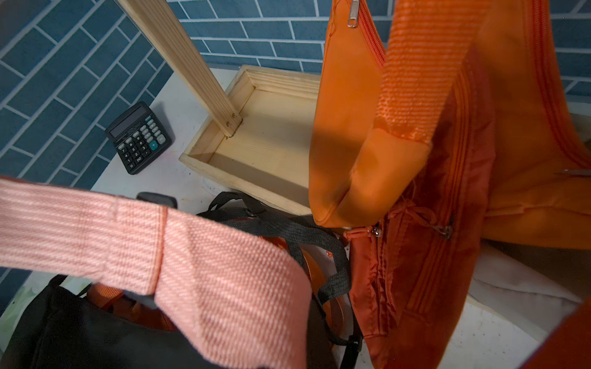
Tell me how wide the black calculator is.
4.7 inches.
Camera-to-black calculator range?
19.3 inches.
